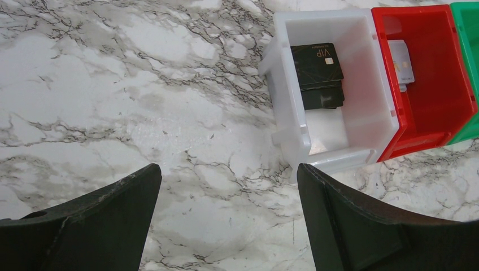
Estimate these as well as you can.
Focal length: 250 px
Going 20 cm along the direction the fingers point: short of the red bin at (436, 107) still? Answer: no
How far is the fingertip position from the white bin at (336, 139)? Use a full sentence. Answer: The Euclidean distance from the gripper fingertips to the white bin at (336, 139) is 23.0 cm.
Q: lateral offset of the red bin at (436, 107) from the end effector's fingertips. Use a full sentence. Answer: The lateral shift required before the jaws line up with the red bin at (436, 107) is 27.7 cm right.
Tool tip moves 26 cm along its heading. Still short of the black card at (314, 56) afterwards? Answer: no
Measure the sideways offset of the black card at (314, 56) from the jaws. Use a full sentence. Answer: Lining my fingers up with the black card at (314, 56) takes a sideways move of 10.4 cm right.
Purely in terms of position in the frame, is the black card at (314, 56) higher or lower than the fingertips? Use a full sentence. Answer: The black card at (314, 56) is higher in the frame.
